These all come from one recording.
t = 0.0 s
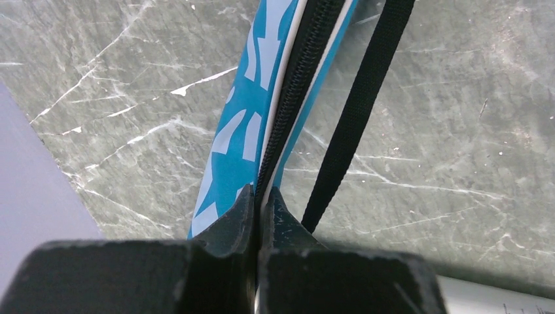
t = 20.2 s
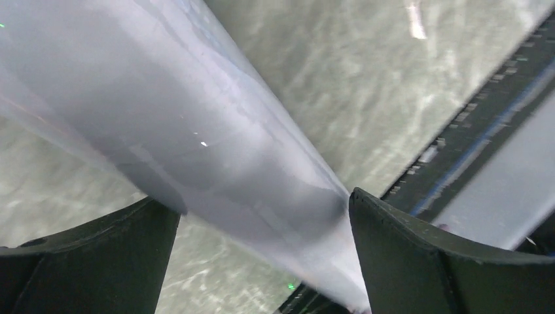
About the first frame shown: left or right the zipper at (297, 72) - Right
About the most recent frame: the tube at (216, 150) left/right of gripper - Left
